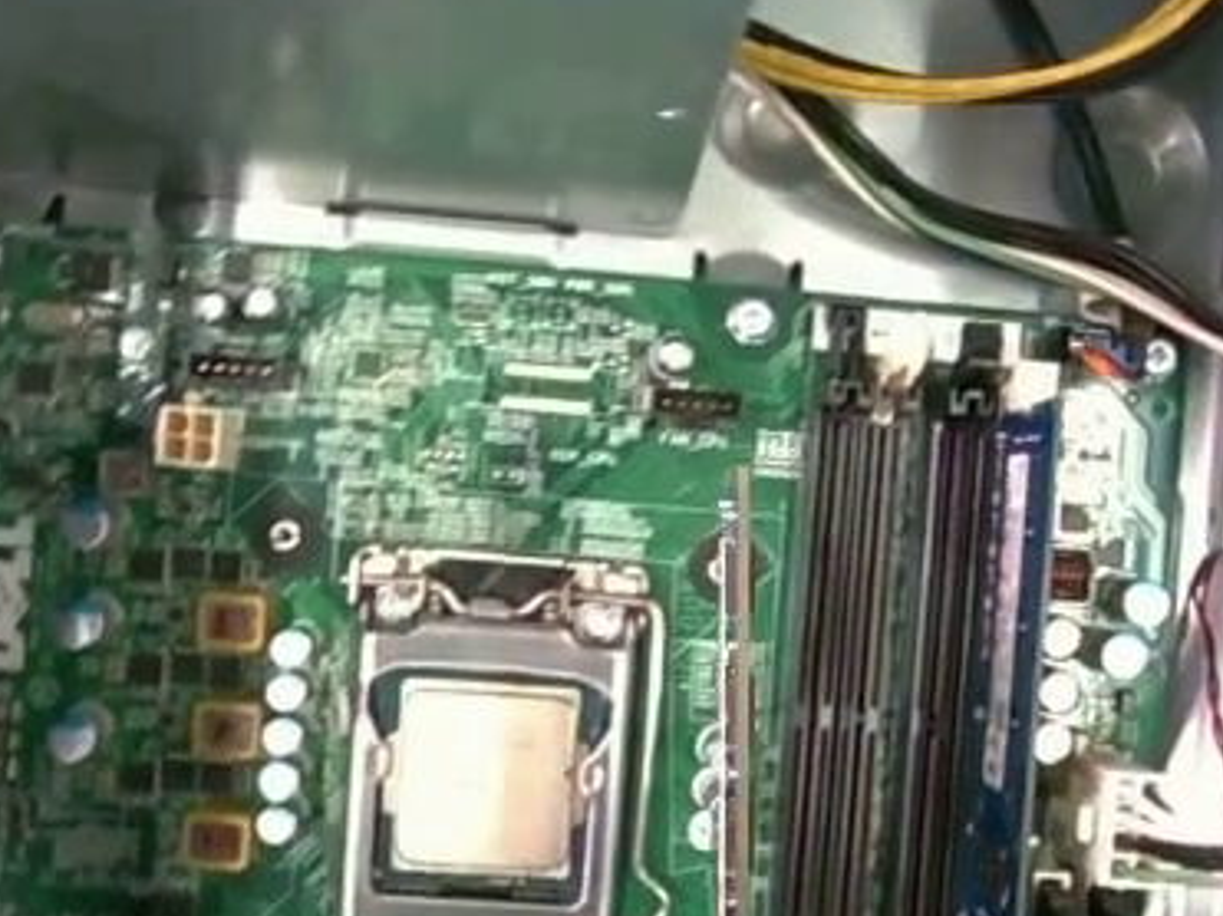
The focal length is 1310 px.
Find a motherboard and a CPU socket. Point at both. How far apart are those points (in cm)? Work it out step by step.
Motherboard: pixel (262, 627), depth ≈ 21.6 cm
CPU socket: pixel (506, 693), depth ≈ 22.0 cm
Difference in the image plane ≈ 4.1 cm
Depth difference = 22.0 - 21.6 = 0.4 cm
Total distance = √(difference in the image plane² + depth difference²) = √(4.1² + 0.4²) = 4.1 cm
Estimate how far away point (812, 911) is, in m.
0.23
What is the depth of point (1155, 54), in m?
0.19
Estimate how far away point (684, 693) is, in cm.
22.7
